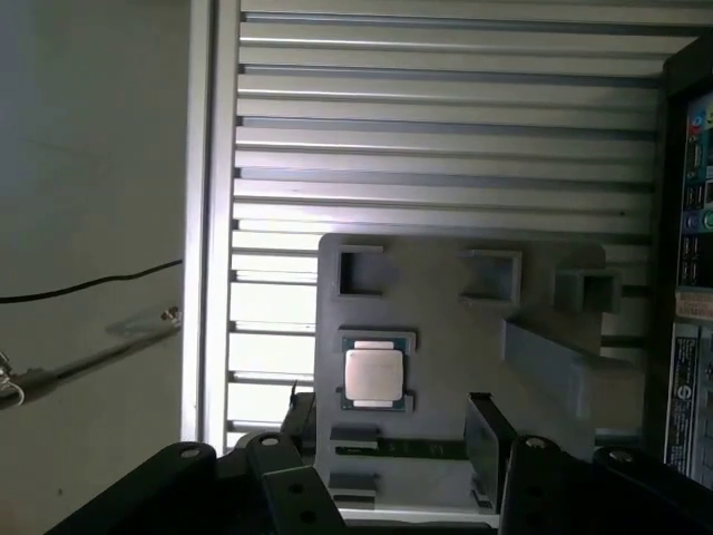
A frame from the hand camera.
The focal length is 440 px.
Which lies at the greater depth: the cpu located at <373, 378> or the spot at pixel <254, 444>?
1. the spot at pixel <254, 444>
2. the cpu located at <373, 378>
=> 2. the cpu located at <373, 378>
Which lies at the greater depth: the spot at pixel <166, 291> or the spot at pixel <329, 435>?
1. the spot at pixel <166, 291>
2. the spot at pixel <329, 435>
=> 1. the spot at pixel <166, 291>
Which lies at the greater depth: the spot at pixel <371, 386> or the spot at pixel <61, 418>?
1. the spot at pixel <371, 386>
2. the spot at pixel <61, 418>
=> 2. the spot at pixel <61, 418>
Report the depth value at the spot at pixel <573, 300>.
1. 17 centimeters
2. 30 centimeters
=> 2. 30 centimeters
